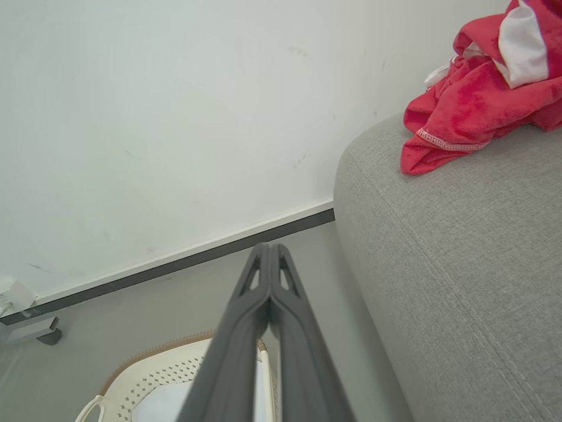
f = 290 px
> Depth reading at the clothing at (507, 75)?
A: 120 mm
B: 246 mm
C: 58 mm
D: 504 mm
B
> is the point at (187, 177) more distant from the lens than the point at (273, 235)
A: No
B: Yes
A
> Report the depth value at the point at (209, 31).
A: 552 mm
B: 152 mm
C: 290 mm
A
